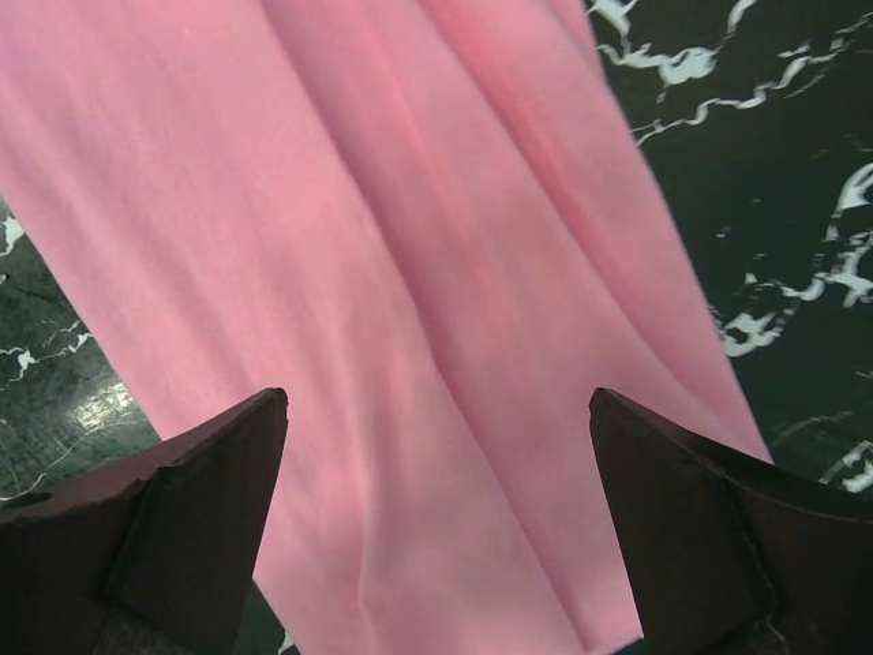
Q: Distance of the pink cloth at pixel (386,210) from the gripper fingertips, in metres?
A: Right now, the pink cloth is 0.077 m from the gripper tips.
